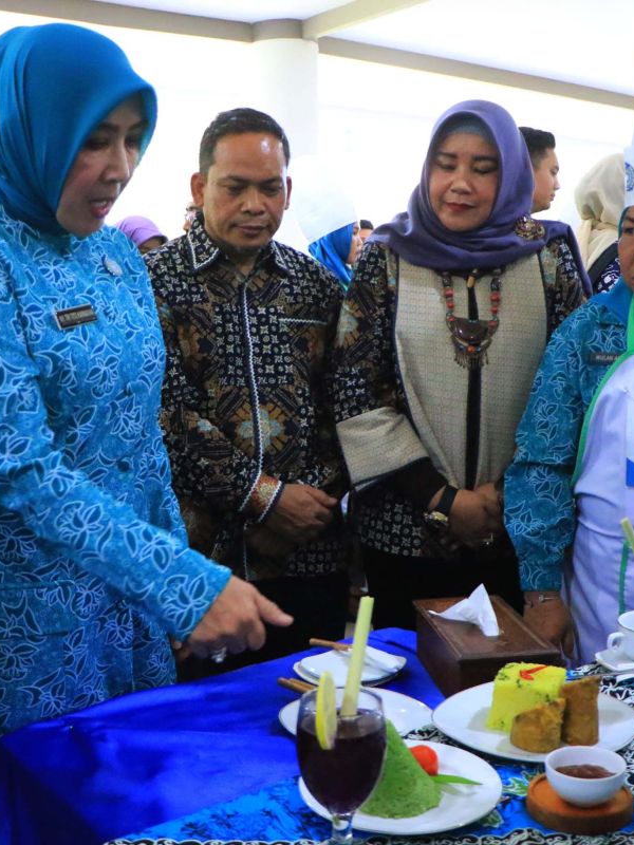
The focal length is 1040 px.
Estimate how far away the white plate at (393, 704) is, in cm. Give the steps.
Edges: (279, 711), (432, 712)
Real size ≈ 18.4 cm
Size in pixels = √((432 − 279)² + (712 − 711)²) = 153 px
Depth = focal length × real size ÷ size in pixels = 1040 × 18.4 ÷ 153 = 125.1 cm
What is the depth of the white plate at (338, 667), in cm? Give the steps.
Edges: (292, 666), (404, 666)
Real size ≈ 14.8 cm
Size in pixels = 404 − 292 = 112 px
Depth = focal length × real size ÷ size in pixels = 1040 × 14.8 ÷ 112 = 137.4 cm
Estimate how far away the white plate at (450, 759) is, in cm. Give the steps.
Edges: (323, 818), (489, 763)
Real size ≈ 17.0 cm
Size in pixels = √((489 − 323)² + (818 − 763)²) = 175 px
Depth = focal length × real size ÷ size in pixels = 1040 × 17.0 ÷ 175 = 101.0 cm
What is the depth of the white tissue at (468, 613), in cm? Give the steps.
Edges: (429, 613), (483, 585)
Real size ≈ 8.2 cm
Size in pixels = √((483 − 429)² + (613 − 585)²) = 61 px
Depth = focal length × real size ÷ size in pixels = 1040 × 8.2 ÷ 61 = 139.8 cm
